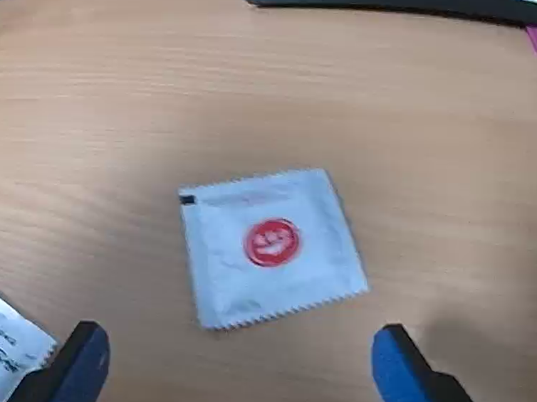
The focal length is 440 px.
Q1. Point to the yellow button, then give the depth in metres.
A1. No yellow button in this image

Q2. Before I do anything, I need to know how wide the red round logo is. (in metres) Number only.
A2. 0.023

